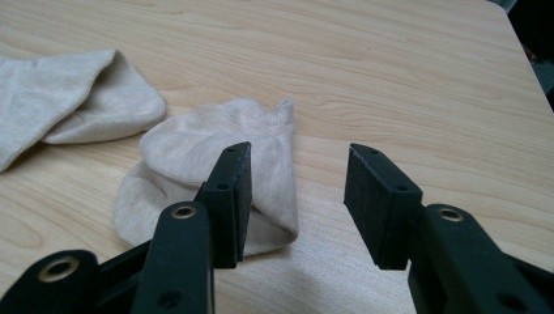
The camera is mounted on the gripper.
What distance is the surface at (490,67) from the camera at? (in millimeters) 272 mm
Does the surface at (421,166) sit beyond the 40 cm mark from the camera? no
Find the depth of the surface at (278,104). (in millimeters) 196 mm
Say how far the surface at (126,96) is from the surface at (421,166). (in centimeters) 20.1 cm
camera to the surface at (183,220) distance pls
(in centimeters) 6.6 cm
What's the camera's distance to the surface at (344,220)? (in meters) 0.151 m
